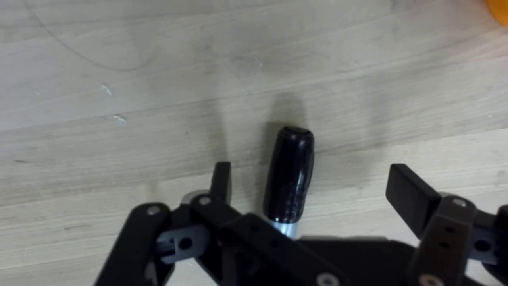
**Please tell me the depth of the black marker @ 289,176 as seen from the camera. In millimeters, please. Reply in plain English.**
It's about 150 millimeters away.

